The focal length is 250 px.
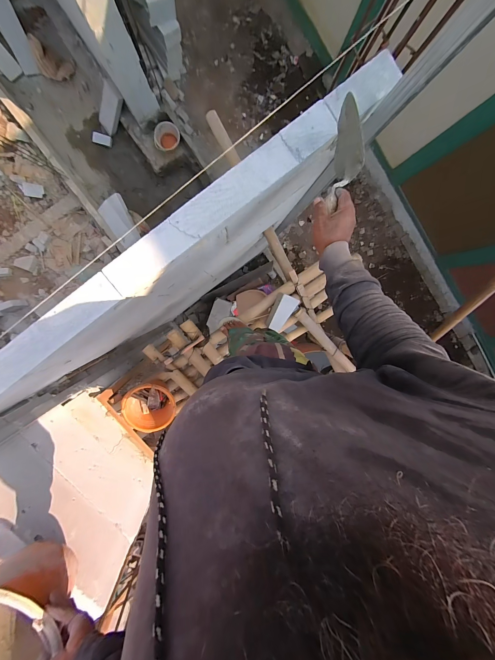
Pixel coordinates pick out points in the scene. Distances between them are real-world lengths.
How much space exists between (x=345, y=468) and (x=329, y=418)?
4.8 cm

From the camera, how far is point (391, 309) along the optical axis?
428 mm

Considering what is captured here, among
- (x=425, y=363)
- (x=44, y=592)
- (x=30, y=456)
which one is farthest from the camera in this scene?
(x=30, y=456)

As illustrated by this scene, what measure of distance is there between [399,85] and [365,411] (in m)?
0.613

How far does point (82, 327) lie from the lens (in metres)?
0.574

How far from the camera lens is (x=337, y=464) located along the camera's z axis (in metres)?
0.182

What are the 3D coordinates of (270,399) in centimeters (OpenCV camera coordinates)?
(2.6, 7.8, 28.6)

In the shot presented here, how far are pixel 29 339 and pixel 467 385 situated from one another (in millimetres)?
774

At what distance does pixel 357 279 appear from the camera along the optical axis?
453mm

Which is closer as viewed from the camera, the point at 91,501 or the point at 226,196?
the point at 226,196

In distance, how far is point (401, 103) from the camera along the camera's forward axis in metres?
0.488

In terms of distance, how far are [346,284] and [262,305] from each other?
935mm

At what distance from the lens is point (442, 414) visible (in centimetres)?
19.2

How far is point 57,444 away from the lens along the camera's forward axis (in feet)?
2.910

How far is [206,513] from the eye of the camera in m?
0.215

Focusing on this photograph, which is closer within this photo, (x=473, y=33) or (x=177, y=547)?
(x=177, y=547)

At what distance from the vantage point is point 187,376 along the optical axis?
139.6 centimetres

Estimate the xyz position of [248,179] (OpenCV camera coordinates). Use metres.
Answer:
(0.003, -0.328, 0.554)

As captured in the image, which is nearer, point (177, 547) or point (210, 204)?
point (177, 547)

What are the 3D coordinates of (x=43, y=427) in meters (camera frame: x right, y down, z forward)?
(-0.699, 0.335, 0.874)

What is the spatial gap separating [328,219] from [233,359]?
0.344 metres

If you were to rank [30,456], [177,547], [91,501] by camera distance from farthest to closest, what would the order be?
[91,501], [30,456], [177,547]

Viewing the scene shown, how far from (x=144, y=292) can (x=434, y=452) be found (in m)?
0.634
